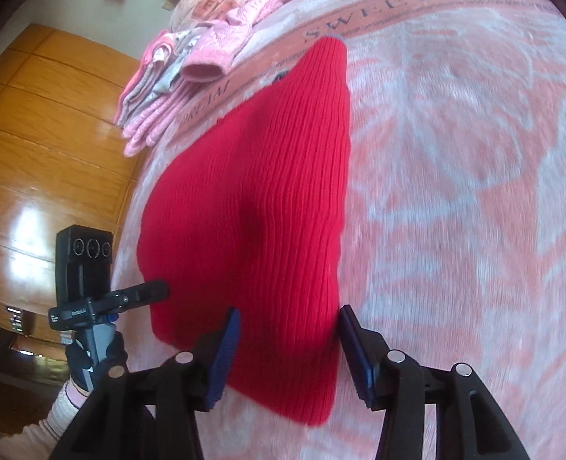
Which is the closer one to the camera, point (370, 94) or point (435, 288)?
point (435, 288)

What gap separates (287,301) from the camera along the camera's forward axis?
0.116 meters

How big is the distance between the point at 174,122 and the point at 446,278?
2.242ft

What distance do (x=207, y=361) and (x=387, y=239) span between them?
0.328 feet

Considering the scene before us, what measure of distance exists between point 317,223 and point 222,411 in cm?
17.2

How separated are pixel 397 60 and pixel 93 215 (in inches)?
76.22

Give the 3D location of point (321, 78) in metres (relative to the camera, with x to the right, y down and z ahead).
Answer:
(0.027, -0.114, 0.151)

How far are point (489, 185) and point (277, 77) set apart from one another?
0.261 metres

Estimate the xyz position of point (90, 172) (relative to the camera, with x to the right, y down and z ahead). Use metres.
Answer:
(-1.465, -0.471, 1.349)

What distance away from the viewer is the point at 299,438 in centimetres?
10.6

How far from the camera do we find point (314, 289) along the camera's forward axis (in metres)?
0.114

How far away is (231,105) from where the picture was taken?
0.322 meters

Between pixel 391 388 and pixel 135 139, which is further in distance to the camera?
pixel 135 139

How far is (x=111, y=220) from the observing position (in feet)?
4.885

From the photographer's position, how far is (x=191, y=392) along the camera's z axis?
0.198ft

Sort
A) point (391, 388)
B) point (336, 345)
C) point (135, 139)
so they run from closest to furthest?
point (391, 388), point (336, 345), point (135, 139)

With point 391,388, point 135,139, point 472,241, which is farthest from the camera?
point 135,139

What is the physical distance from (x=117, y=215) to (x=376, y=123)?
1931 mm

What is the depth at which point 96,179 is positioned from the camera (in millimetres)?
1394

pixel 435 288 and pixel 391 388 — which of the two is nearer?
pixel 391 388

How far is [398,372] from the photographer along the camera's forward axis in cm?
6.2

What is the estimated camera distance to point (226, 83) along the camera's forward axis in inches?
15.18

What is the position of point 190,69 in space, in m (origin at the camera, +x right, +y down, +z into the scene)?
(-0.203, -0.357, 0.414)
